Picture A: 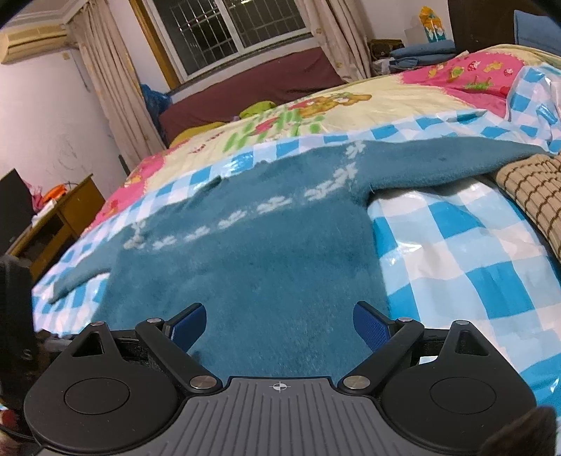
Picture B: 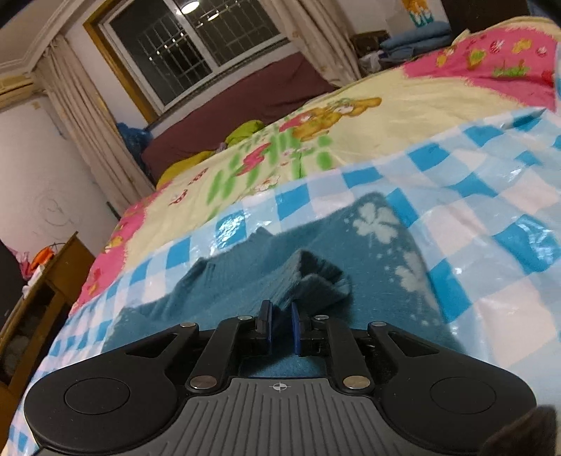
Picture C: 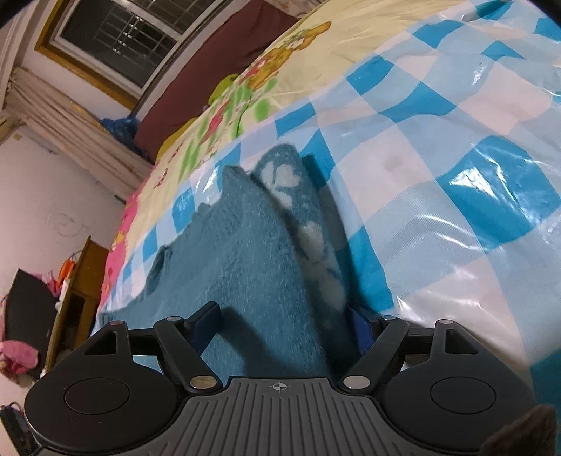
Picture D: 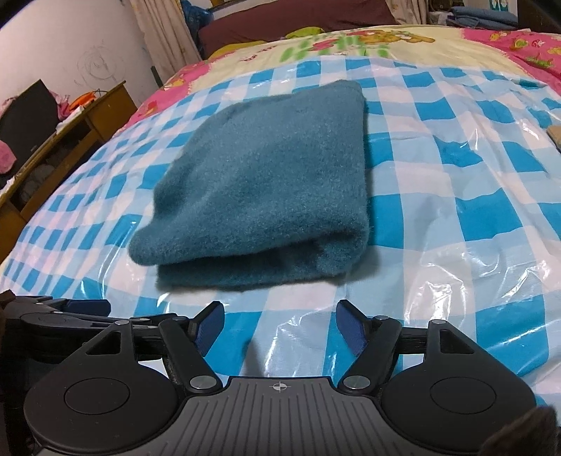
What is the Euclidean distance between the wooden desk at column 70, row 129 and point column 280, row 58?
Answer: ~1150 millimetres
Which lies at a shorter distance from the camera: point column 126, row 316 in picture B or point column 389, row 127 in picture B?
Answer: point column 126, row 316 in picture B
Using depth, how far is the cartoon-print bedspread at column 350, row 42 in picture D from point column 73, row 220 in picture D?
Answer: ~940 millimetres
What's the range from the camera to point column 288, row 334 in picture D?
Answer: ~176 millimetres
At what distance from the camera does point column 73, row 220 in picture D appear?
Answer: ~440 millimetres
